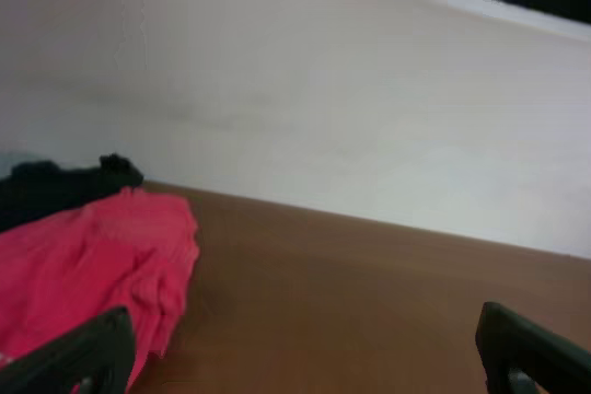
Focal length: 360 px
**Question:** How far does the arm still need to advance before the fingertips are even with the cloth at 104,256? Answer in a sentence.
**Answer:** It's 18.2 centimetres.

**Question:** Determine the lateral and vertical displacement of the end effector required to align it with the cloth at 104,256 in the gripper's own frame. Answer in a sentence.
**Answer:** Go 17.7 centimetres left and 10.9 centimetres down.

